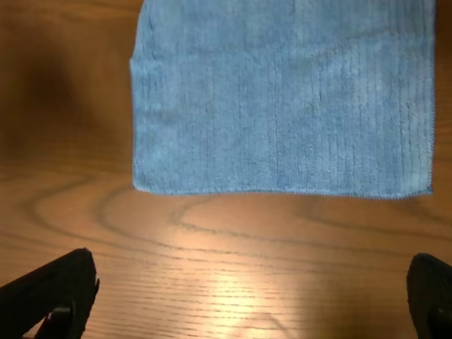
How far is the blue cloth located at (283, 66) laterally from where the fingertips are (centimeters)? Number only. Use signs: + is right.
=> 3.3
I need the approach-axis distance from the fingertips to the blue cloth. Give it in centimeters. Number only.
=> 26.1
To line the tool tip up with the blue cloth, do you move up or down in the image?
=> up
